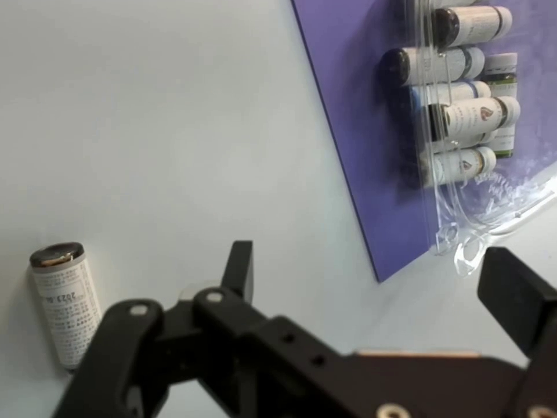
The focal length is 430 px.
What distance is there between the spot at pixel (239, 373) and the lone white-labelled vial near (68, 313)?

About 14.4 centimetres, straight-line.

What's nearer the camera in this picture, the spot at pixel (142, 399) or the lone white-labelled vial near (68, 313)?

The spot at pixel (142, 399) is the nearer one.

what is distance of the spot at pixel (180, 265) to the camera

I'd estimate 25.3 centimetres.

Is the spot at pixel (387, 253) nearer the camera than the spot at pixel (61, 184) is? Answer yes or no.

no

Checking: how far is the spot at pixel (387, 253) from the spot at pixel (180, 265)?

That's roughly 15.9 centimetres.

